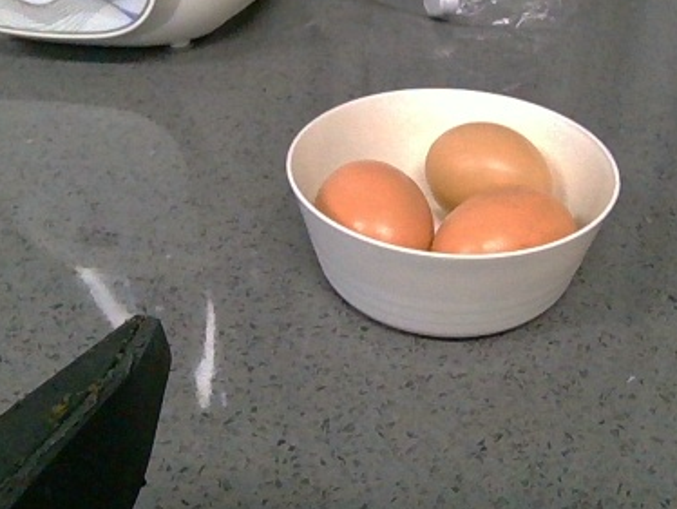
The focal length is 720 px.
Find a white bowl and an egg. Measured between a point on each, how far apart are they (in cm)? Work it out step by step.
White bowl: at (417, 290), depth ~ 22.7 cm
Egg: at (370, 196), depth ~ 25.0 cm
Offset across the image ~ 3.3 cm
Depth offset = 25.0 - 22.7 = 2.3 cm
Straight-line distance = sqrt(offset across the image**2 + depth offset**2) = sqrt(3.3**2 + 2.3**2) = 4.0 cm
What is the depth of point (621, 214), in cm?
31.6
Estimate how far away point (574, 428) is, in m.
0.216
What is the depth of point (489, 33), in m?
0.512
